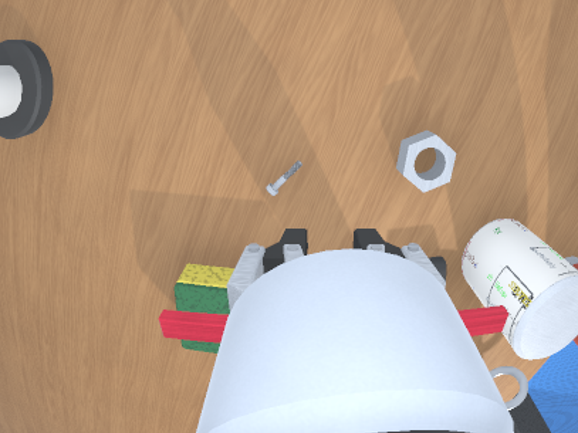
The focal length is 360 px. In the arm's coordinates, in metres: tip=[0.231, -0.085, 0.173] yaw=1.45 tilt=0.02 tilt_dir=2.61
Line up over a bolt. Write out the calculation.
Bolt: at (283, 179)
Spot straight below the gripper: (318, 174)
Error right in the picture ≈ -0.027 m
Error up in the picture ≈ -0.002 m
Picture right, in the arm's axes = (cos(yaw), sin(yaw)) = (cos(1.45), sin(1.45)) = (0.121, 0.993)
Picture up, in the arm's axes = (-sin(yaw), cos(yaw)) = (-0.993, 0.121)
Move = error right * picture right + error up * picture up = -0.027 * (0.121, 0.993) + (-0.002) * (-0.993, 0.121) = (-0.001, -0.027) m
Target = tip + move = (0.231, -0.085) + (-0.001, -0.027) = (0.230, -0.112) m
Distance to move = sqrt((-0.001)^2 + (-0.027)^2) = 0.027 m
Lined up to begin with (within 0.02 m)? 0.027 >= 0.02, so no
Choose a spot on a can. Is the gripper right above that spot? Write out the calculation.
Can: at (527, 287)
Spot straight below the gripper: (318, 174)
Error right in the picture ≈ 0.138 m
Error up in the picture ≈ -0.051 m
Picture right, in the arm's axes = (cos(yaw), sin(yaw)) = (cos(1.45), sin(1.45)) = (0.121, 0.993)
Picture up, in the arm's axes = (-sin(yaw), cos(yaw)) = (-0.993, 0.121)
Move = error right * picture right + error up * picture up = 0.138 * (0.121, 0.993) + (-0.051) * (-0.993, 0.121) = (0.067, 0.131) m
Target = tip + move = (0.231, -0.085) + (0.067, 0.131) = (0.298, 0.046) m
Distance to move = sqrt(0.067^2 + 0.131^2) = 0.147 m
Lined up (within 0.02 m)? 0.147 >= 0.02, so no
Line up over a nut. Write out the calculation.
Nut: at (439, 166)
Spot straight below the gripper: (318, 174)
Error right in the picture ≈ 0.092 m
Error up in the picture ≈ 0.009 m
Picture right, in the arm's axes = (cos(yaw), sin(yaw)) = (cos(1.45), sin(1.45)) = (0.121, 0.993)
Picture up, in the arm's axes = (-sin(yaw), cos(yaw)) = (-0.993, 0.121)
Move = error right * picture right + error up * picture up = 0.092 * (0.121, 0.993) + 0.009 * (-0.993, 0.121) = (0.002, 0.092) m
Target = tip + move = (0.231, -0.085) + (0.002, 0.092) = (0.233, 0.007) m
Distance to move = sqrt(0.002^2 + 0.092^2) = 0.092 m
Lined up to begin with (within 0.02 m)? 0.092 >= 0.02, so no
